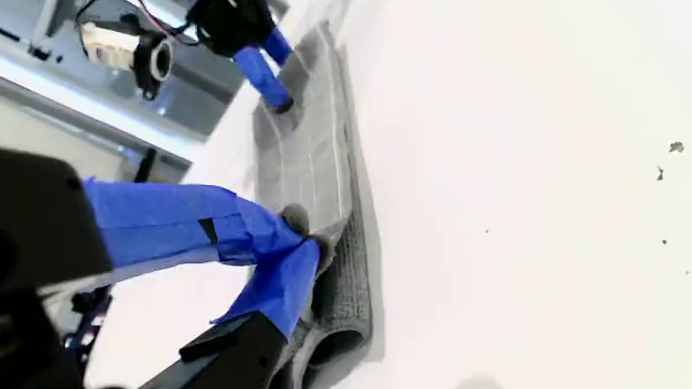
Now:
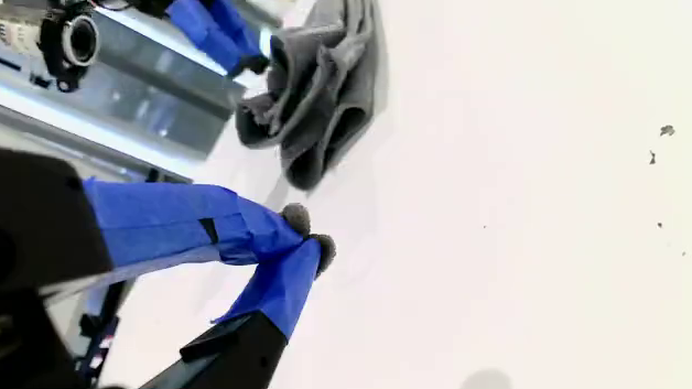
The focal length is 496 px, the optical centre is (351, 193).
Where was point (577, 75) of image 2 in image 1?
[587, 82]
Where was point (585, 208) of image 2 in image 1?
[588, 220]
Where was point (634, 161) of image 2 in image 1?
[640, 175]
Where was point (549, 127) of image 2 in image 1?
[555, 134]
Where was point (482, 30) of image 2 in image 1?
[491, 29]
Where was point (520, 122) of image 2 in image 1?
[526, 127]
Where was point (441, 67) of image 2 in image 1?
[447, 65]
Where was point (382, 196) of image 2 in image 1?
[382, 193]
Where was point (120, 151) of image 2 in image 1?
[118, 129]
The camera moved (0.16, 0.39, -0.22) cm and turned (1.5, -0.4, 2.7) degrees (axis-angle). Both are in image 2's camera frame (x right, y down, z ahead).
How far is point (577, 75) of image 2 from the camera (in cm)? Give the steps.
Match in image 1: (587, 82)
Lens distortion: small
Corrected for the turn = (587, 82) rotated by (-1.5, 0.4, -2.7) degrees = (585, 84)
Disparity in y = 84 - 75 = 9 px, too small to triangulate
Estimated depth ≈ 18.1 cm
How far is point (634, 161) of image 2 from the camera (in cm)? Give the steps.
Match in image 1: (640, 175)
Lens distortion: small
Corrected for the turn = (640, 175) rotated by (-1.5, 0.4, -2.7) degrees = (644, 174)
Disparity in y = 174 - 161 = 13 px
Pixels from centre = 174 - 193 = -19 px
Depth = (focal length · move down - pixels from centre · move ahead) / disparity = (496 · 0.39 - (-19) · (-0.22)) / 13 = (193.44 - 4.18) / 13 = 189.26 / 13 = 14.6 cm
